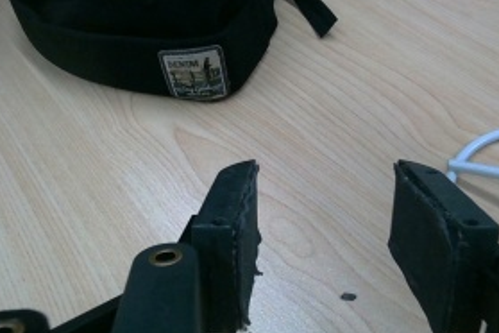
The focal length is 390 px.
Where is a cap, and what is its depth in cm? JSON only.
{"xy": [138, 33], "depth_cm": 21.3}
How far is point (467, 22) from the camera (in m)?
0.29
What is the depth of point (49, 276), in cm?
15.6
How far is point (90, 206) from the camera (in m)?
0.18
